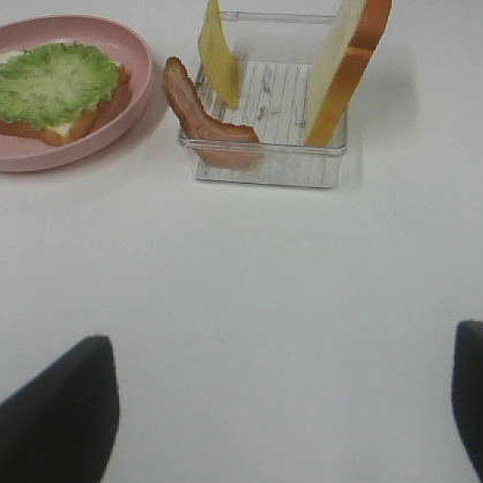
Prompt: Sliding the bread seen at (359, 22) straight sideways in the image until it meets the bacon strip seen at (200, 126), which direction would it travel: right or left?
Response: left

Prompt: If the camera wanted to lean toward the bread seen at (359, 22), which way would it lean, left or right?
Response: right

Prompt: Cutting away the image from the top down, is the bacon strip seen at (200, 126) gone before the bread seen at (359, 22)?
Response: no

